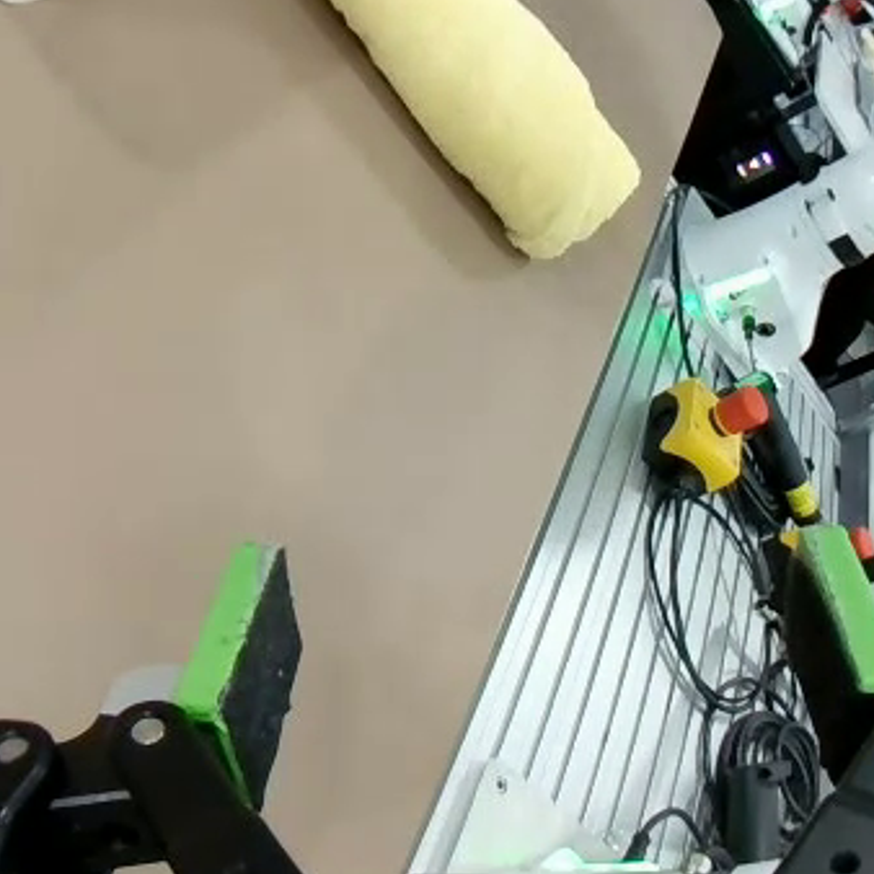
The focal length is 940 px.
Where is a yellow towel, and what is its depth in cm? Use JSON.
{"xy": [487, 81], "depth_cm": 46.0}
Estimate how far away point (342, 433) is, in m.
0.36
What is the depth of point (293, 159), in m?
0.40
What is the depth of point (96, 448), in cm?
27.3
